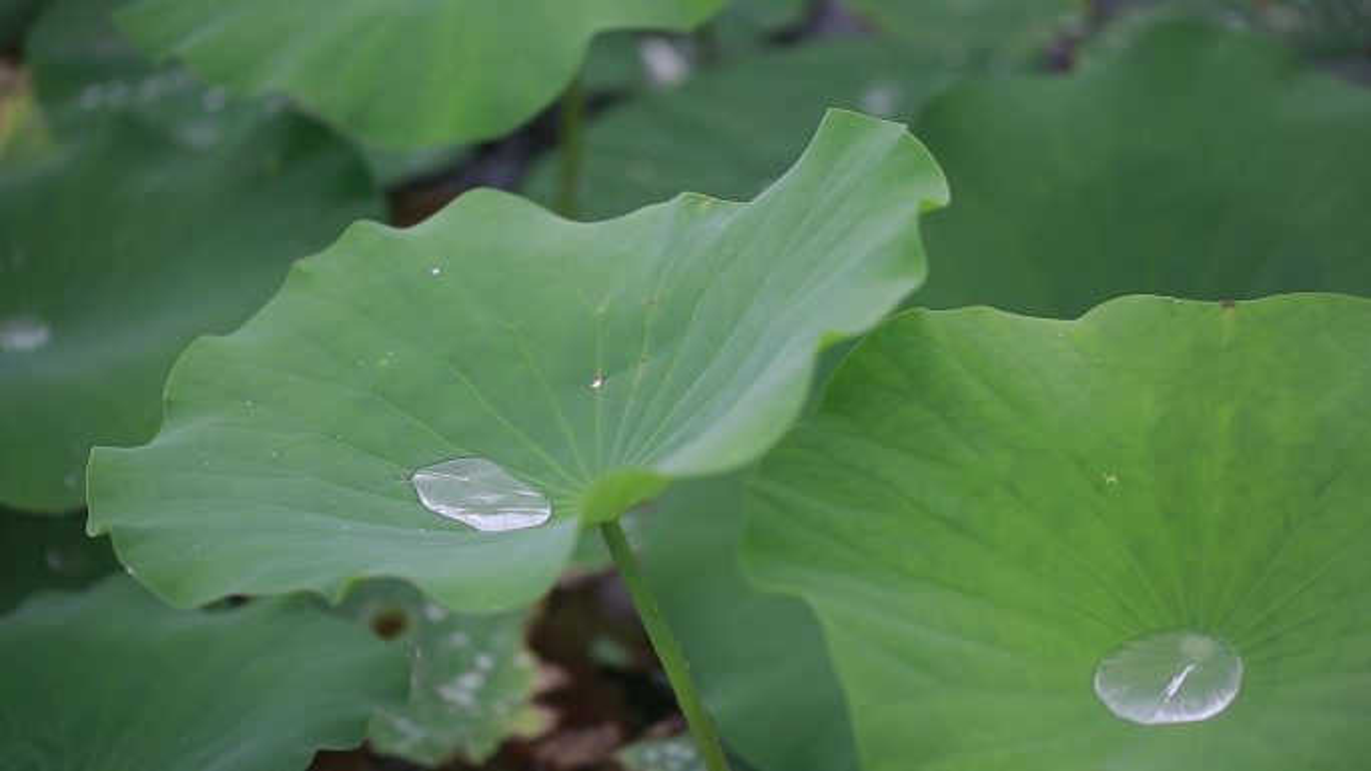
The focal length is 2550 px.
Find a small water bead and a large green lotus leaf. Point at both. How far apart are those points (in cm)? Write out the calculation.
Small water bead: pixel (1169, 677), depth ≈ 96.7 cm
Large green lotus leaf: pixel (512, 377), depth ≈ 107.9 cm
Gap in the image plane ≈ 28.2 cm
Depth gap = 107.9 − 96.7 = 11.2 cm
Total distance = √(gap in the image plane² + depth gap²) = √(28.2² + 11.2²) = 30.3 cm
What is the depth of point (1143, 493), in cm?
101.2
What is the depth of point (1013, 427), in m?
1.03
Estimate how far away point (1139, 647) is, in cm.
98.2
